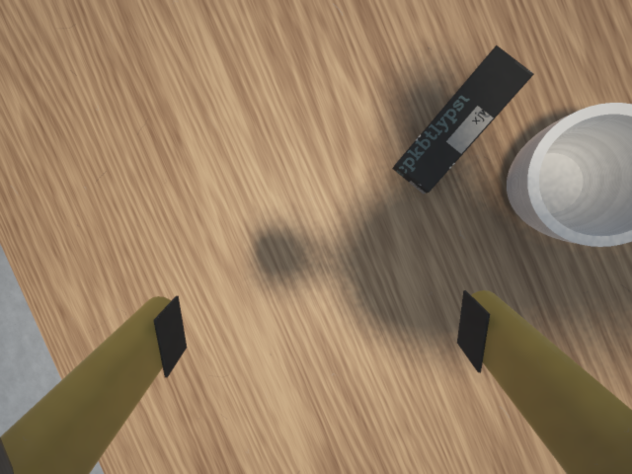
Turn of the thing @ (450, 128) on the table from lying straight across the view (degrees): 50 deg
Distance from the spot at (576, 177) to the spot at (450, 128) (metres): 0.07 m
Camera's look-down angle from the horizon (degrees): 79 deg
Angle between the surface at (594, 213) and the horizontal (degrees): 73 deg
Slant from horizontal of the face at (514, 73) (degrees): 0 deg
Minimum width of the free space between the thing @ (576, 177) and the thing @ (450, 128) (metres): 0.02 m
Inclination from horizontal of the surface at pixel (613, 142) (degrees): 79 deg
